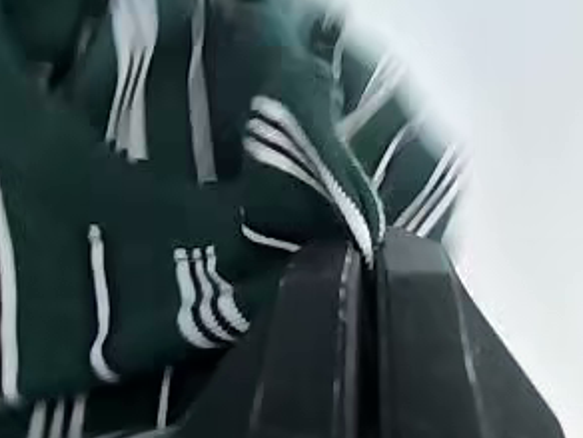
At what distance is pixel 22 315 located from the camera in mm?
139

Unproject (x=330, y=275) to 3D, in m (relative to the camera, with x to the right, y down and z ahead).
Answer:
(0.005, 0.007, 0.080)

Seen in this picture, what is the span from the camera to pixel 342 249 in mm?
86

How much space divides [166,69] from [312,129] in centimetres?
6.5

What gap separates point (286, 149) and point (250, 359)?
0.174 ft

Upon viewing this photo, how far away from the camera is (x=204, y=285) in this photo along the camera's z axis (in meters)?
0.12

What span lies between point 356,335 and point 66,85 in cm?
12.2

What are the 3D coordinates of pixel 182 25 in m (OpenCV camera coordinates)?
(-0.029, -0.052, 0.169)

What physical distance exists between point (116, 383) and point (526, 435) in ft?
0.30

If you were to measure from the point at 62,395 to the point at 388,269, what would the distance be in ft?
0.28

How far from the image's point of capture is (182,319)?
0.12 metres

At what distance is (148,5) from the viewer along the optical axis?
175 mm

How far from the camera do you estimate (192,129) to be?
0.485ft

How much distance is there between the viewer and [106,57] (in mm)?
168

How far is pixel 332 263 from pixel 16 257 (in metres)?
0.09

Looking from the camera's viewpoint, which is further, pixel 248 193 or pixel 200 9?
pixel 200 9

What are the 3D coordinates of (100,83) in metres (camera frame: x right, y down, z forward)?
(-0.048, -0.035, 0.163)

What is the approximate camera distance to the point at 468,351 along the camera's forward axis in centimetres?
6.6

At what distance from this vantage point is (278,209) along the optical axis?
0.364 ft

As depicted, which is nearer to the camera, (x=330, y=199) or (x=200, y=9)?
(x=330, y=199)
